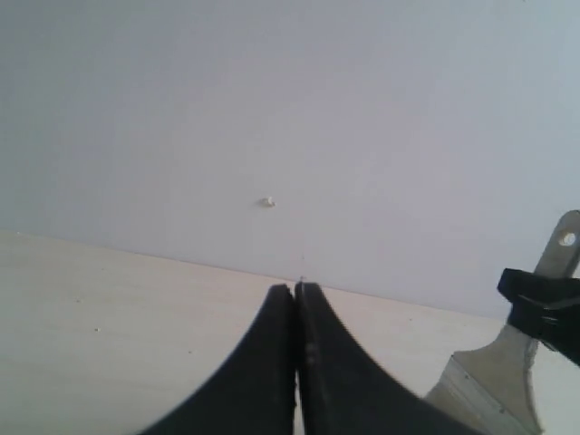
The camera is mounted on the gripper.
Can you tell how far point (442, 176) is from the camera in cm? Digits only.
=> 75
What's the depth to point (287, 211) in cm? Digits only.
=> 72
Is it point (215, 93) or point (146, 399) that's closer to the camera?
=> point (146, 399)
Which sits further from the lens, point (368, 152) or point (110, 72)?
=> point (368, 152)
Estimate depth: point (555, 169). I need it in cm. Digits only.
=> 79
Point (442, 176) from point (146, 399), distance in cm? Digits only.
=> 56
